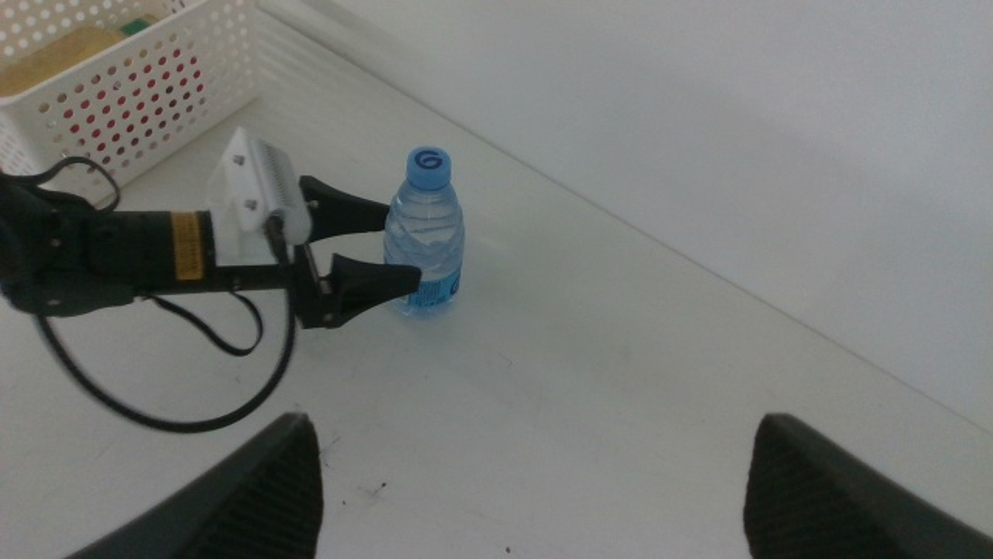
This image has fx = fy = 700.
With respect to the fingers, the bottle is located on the left.
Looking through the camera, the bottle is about 531 mm away.
